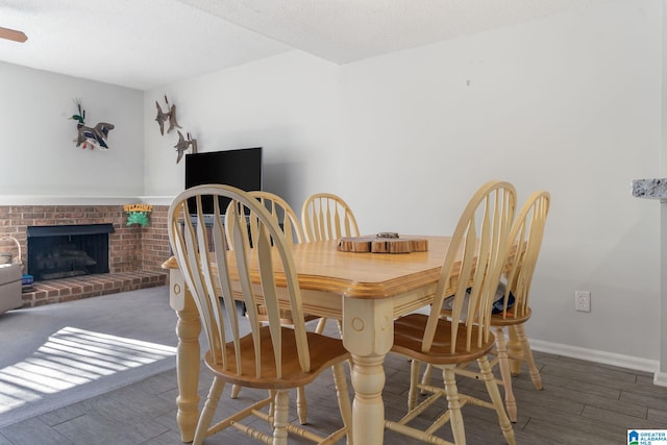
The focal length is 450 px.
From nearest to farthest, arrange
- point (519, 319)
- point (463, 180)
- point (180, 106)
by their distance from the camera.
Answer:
point (519, 319)
point (463, 180)
point (180, 106)

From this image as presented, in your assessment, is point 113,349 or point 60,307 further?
point 60,307

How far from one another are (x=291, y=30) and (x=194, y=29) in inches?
42.3

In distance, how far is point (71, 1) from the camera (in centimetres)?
309

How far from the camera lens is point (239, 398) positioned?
2125 mm

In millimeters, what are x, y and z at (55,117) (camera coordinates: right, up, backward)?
(-2968, 1125, -4820)

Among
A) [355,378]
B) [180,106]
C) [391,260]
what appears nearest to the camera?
[355,378]

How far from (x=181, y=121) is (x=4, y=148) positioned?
67.7 inches

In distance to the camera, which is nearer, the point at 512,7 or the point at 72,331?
the point at 512,7

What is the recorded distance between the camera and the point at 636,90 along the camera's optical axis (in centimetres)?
253

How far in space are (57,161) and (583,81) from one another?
4973 mm

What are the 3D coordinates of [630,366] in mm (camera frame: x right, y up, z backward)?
(1683, -817, -2561)

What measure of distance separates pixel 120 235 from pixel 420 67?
3.97m

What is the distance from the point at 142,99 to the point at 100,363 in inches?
152

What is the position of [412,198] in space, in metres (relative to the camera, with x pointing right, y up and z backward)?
(0.59, 0.18, -3.38)

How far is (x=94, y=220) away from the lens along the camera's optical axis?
5082mm

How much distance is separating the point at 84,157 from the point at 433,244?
445cm

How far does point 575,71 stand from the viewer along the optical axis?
2707mm

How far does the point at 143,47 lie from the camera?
158 inches

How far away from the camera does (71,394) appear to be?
218cm

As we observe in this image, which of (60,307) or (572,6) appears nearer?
(572,6)

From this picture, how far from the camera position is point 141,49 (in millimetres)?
4066

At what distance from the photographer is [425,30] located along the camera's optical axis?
119 inches
